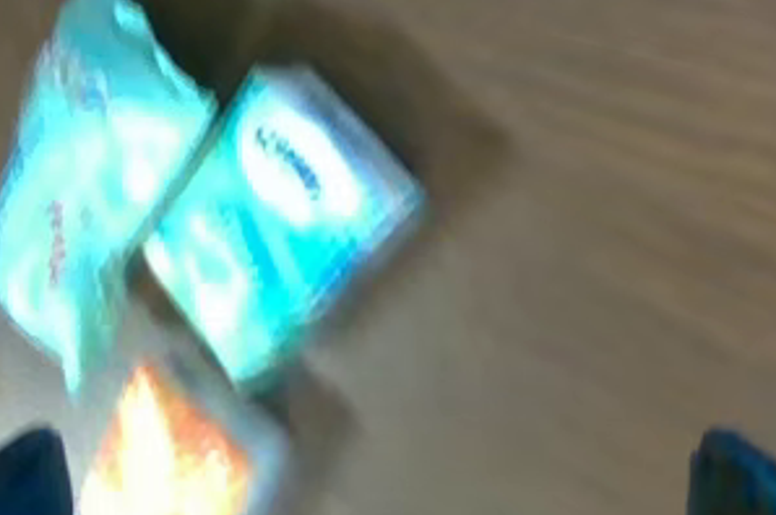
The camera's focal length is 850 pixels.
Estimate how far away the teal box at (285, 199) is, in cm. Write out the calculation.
Actual size ~ 7.8 cm
Endpoints: (183, 313), (357, 120)
Size in the image = sqrt((357 - 183)**2 + (313 - 120)**2) = 260 px
Depth = focal length * actual size / size in the image = 850 * 7.8 / 260 = 25.5 cm
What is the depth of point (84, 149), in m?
0.252
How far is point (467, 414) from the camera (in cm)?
23.8
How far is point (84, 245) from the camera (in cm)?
26.4
